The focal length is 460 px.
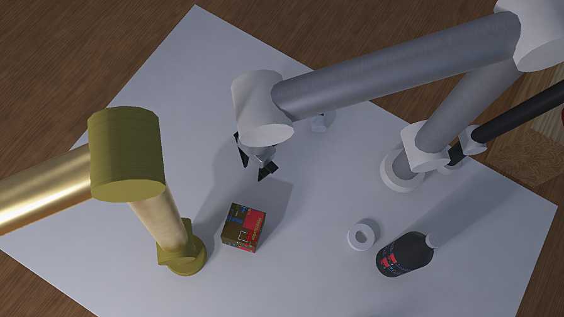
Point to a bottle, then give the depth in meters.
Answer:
[408,253], 0.936 meters

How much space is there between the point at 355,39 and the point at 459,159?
1239 millimetres

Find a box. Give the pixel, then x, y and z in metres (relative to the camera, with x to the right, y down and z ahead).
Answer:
[243,228], at (-0.089, 0.160, 1.053)

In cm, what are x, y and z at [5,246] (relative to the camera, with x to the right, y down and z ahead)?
(-65.8, 21.1, 109.3)

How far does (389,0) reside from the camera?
7.677 feet

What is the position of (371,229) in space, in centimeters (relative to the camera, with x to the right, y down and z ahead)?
(22.2, 17.7, 114.4)

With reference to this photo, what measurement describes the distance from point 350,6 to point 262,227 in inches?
61.13

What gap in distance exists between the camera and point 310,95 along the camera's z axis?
0.687m

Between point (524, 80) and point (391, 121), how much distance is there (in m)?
1.288

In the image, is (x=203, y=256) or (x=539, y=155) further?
(x=539, y=155)

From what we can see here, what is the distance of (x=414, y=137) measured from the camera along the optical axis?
3.370ft

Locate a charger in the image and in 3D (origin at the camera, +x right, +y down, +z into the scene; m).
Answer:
(319, 123), at (0.099, -0.092, 1.212)

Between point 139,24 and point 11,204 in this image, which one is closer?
point 11,204

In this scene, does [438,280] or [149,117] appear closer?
[149,117]

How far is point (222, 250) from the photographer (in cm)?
112.1

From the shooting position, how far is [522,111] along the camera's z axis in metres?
0.948

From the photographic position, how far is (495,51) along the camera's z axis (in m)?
0.627

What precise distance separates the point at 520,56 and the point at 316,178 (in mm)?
657

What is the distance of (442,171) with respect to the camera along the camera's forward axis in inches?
47.79

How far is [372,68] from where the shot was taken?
2.175 feet
